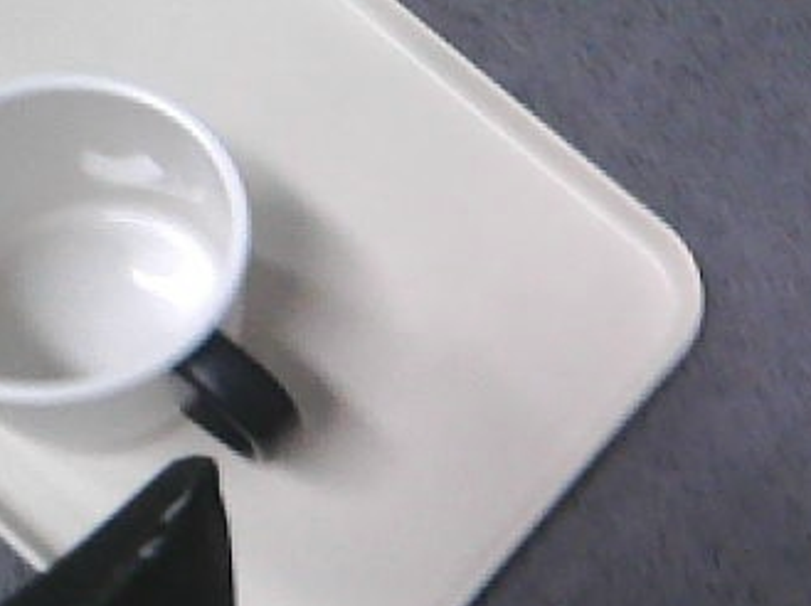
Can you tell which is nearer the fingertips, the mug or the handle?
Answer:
the handle
